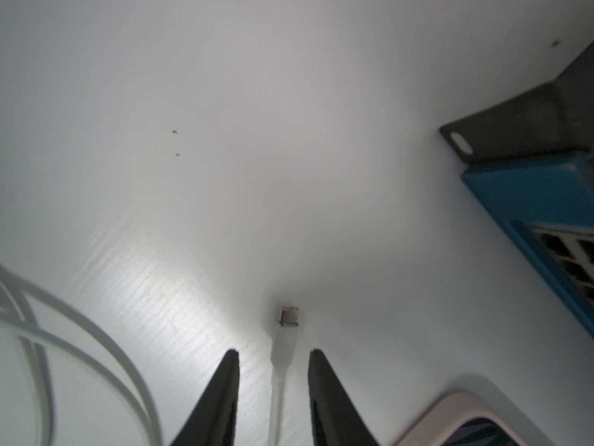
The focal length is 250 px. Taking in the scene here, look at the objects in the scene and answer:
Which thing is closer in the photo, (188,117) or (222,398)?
(222,398)

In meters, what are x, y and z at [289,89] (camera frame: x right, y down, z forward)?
(-0.004, -0.054, 0.108)

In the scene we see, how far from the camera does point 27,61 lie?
95 millimetres

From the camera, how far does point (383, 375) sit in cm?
12.5

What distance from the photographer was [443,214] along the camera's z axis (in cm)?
12.0

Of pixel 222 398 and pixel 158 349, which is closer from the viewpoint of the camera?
pixel 222 398

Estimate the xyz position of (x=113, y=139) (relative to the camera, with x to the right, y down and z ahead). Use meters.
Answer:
(-0.081, -0.034, 0.102)

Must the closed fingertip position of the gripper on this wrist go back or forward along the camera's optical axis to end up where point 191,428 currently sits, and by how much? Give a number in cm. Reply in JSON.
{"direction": "back", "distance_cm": 3.6}

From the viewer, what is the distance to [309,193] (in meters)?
0.113

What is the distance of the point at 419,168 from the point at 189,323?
0.407 ft

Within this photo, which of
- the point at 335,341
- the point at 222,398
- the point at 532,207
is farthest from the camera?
the point at 335,341

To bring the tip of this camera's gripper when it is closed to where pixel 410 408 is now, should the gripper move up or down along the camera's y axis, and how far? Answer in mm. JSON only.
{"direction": "down", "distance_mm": 34}

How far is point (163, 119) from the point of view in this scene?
0.341ft

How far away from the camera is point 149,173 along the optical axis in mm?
105

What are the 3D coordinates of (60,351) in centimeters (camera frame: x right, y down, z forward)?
(-10.9, 5.5, 10.6)

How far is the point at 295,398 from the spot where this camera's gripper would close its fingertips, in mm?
40

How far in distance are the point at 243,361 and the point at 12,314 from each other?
0.107 m

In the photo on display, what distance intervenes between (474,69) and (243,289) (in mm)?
136

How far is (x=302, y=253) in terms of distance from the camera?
11.6 centimetres

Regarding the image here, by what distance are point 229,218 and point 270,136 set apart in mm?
38

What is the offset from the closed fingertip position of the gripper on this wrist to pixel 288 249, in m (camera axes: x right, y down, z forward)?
(0.004, -0.038, 0.019)

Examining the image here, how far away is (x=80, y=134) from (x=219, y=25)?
75 mm

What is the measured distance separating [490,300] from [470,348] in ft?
0.076

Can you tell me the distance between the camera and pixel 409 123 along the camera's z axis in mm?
115

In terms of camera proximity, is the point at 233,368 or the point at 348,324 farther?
the point at 348,324

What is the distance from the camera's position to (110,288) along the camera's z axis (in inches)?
4.26

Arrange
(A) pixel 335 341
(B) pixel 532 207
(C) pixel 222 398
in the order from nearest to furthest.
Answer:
1. (C) pixel 222 398
2. (B) pixel 532 207
3. (A) pixel 335 341
